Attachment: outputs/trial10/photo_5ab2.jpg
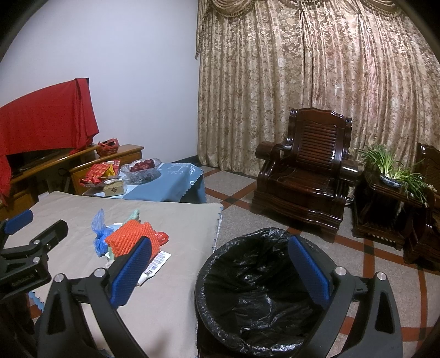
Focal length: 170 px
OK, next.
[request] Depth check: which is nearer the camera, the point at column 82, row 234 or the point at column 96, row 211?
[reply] point at column 82, row 234
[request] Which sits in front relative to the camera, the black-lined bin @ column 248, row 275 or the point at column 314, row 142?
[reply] black-lined bin @ column 248, row 275
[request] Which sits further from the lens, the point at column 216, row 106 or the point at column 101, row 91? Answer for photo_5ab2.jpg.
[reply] point at column 216, row 106
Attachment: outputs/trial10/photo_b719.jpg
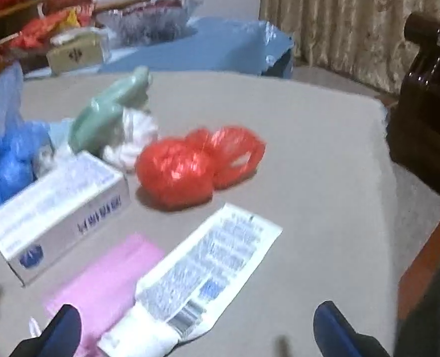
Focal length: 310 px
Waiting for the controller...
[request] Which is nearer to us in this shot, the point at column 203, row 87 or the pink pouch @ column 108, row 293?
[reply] pink pouch @ column 108, row 293
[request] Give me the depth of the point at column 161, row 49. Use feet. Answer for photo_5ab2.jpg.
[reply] 5.6
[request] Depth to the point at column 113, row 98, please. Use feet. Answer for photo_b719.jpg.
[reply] 0.8
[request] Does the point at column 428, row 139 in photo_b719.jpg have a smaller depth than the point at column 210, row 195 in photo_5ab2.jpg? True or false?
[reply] True.
